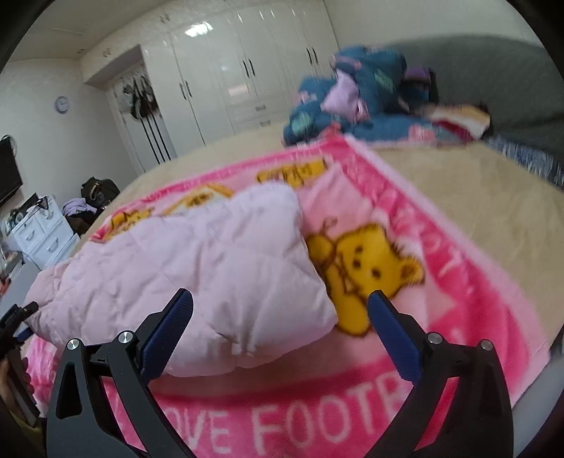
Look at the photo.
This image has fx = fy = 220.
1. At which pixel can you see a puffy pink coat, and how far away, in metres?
(197,268), 0.21 m
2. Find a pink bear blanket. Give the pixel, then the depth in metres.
(416,226), 0.29 m
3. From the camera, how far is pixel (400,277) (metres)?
0.22 m.
